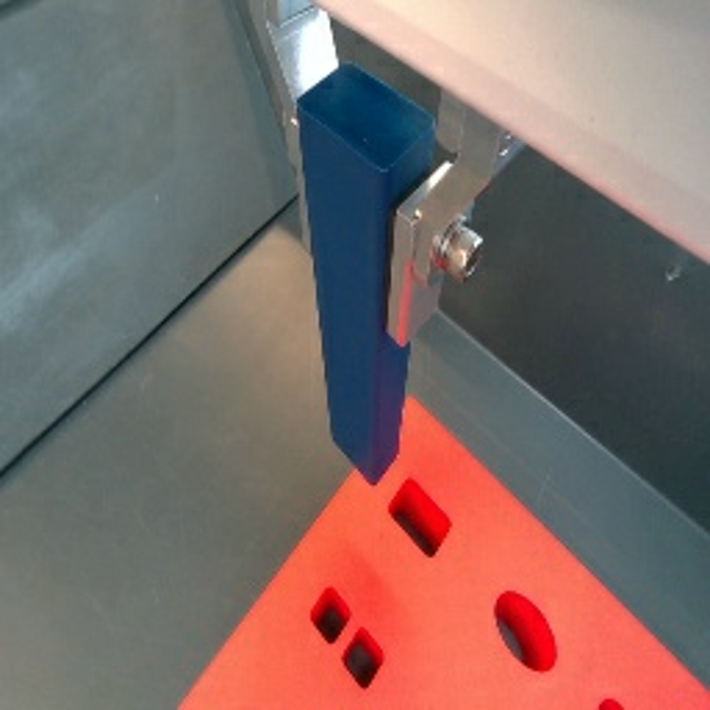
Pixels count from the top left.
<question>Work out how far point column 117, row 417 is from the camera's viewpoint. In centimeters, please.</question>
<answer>Around 34.9 centimetres</answer>
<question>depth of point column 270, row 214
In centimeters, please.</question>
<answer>Around 44.5 centimetres</answer>
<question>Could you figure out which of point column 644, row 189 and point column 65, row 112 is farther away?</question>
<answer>Point column 65, row 112</answer>
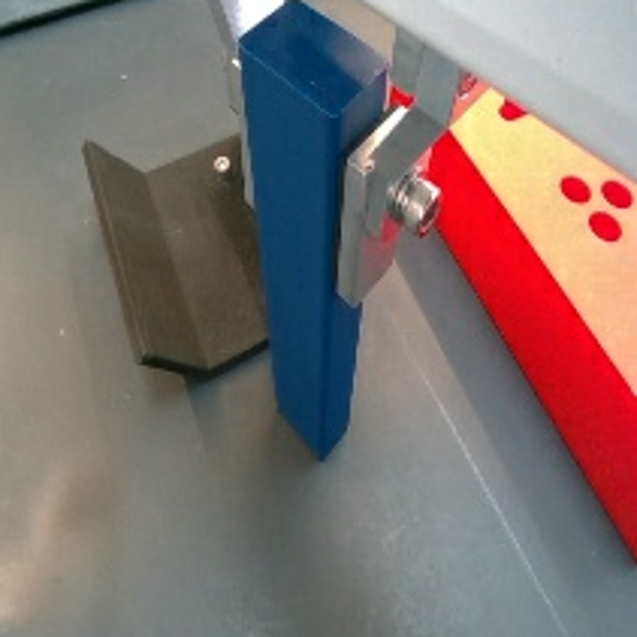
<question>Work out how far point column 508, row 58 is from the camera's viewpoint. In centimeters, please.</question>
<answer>Around 6.8 centimetres</answer>
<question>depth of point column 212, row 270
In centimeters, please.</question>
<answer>Around 26.3 centimetres</answer>
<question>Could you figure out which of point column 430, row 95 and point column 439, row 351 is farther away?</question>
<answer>Point column 439, row 351</answer>
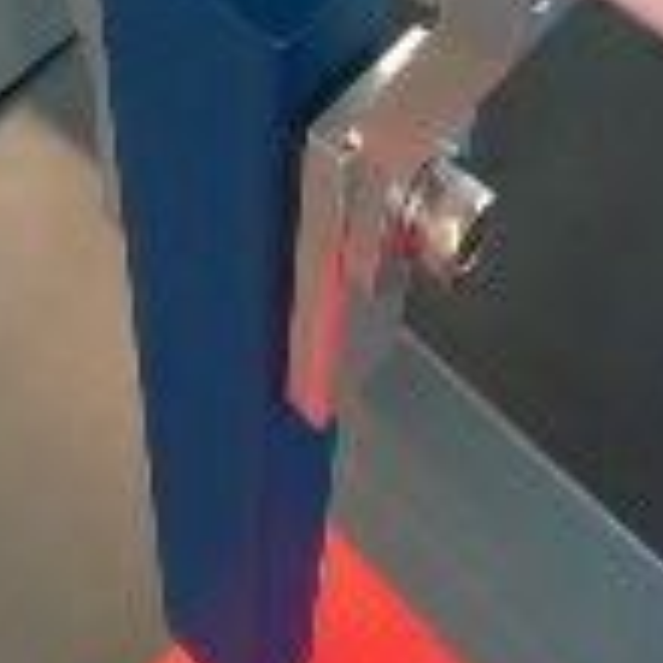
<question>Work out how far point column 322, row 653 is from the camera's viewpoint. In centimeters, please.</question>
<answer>Around 26.6 centimetres</answer>
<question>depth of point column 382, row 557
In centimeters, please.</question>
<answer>Around 34.0 centimetres</answer>
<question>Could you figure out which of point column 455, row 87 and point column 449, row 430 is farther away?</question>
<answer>Point column 449, row 430</answer>
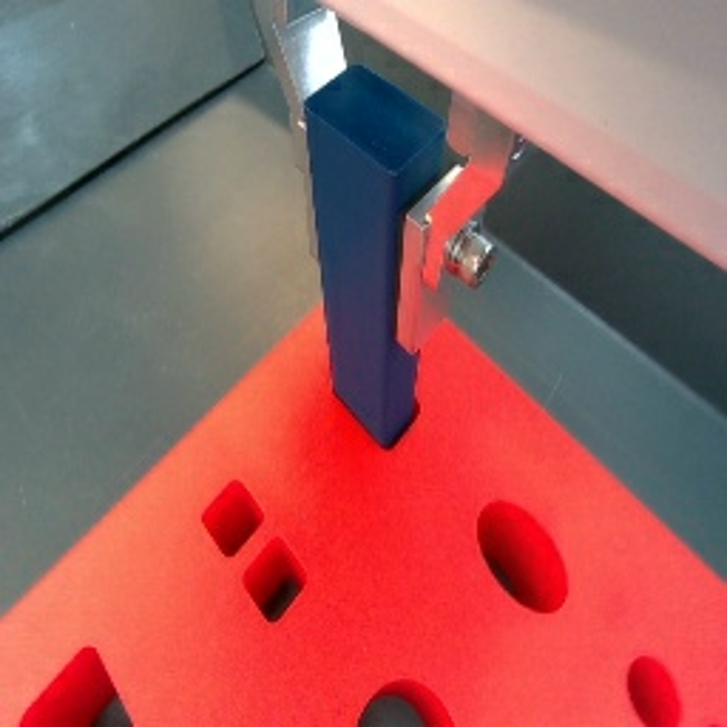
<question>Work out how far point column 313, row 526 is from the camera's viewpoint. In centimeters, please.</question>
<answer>Around 17.1 centimetres</answer>
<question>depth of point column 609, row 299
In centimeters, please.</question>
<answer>Around 27.3 centimetres</answer>
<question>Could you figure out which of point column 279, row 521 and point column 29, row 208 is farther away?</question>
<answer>Point column 29, row 208</answer>
